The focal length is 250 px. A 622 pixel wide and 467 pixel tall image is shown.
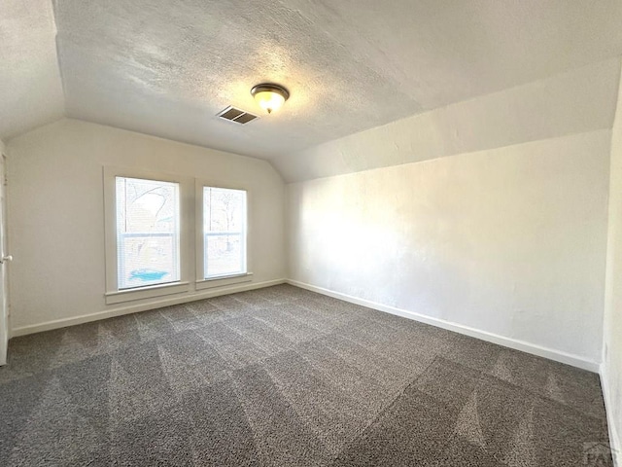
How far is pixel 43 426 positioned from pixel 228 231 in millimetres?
3371

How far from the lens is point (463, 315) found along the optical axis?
309cm

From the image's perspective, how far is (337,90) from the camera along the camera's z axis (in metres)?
2.44

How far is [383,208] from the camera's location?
3877 mm

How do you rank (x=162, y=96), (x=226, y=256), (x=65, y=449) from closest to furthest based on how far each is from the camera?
(x=65, y=449) → (x=162, y=96) → (x=226, y=256)

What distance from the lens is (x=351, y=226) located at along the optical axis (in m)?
4.33

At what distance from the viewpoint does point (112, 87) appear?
2.39m

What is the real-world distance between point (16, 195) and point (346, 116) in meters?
3.83

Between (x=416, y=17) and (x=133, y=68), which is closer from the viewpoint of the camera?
(x=416, y=17)

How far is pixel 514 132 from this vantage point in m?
2.58

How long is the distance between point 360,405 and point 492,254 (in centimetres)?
222

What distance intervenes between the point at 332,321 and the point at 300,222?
2370 mm

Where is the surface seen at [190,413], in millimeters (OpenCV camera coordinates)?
(-810, 1217, 1719)

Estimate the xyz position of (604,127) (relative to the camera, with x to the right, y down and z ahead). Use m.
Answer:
(2.56, -0.92, 2.22)

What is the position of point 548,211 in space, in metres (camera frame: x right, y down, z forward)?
(2.33, -0.21, 2.50)

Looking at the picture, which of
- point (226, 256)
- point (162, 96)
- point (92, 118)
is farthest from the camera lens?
point (226, 256)

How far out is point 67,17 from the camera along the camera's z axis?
1556 millimetres

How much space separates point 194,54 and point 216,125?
1467 millimetres

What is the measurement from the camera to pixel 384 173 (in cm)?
385

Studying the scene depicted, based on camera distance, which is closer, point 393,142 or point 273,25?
point 273,25

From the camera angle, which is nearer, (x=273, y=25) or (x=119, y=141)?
(x=273, y=25)

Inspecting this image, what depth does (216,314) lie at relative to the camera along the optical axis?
360cm

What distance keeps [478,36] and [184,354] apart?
3.50 metres
